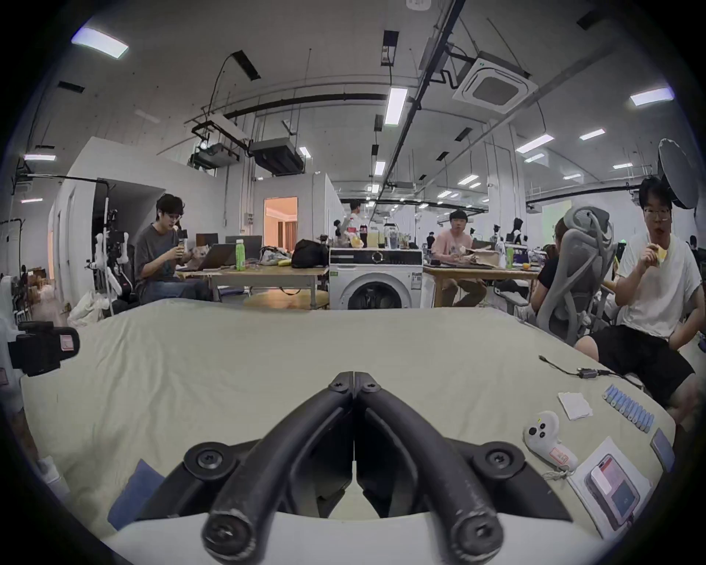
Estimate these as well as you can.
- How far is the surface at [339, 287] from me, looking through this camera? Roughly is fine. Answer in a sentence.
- Its depth is about 1.3m.
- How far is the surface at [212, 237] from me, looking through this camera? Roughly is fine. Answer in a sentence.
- Its depth is about 4.5m.
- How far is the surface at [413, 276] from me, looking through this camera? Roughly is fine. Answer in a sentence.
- Its depth is about 1.3m.
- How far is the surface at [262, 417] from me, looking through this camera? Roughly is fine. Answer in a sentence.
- Its depth is about 0.3m.
